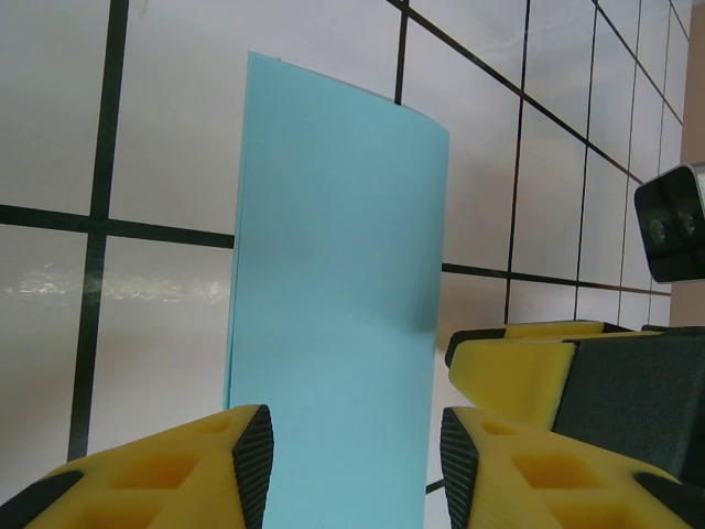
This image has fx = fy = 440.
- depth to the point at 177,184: 0.115 m
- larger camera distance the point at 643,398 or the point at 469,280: the point at 469,280
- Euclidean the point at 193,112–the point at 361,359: 0.101 m
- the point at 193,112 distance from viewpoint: 0.117 m
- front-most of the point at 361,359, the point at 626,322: the point at 361,359
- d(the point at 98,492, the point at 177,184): 0.077 m
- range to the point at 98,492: 0.060 m
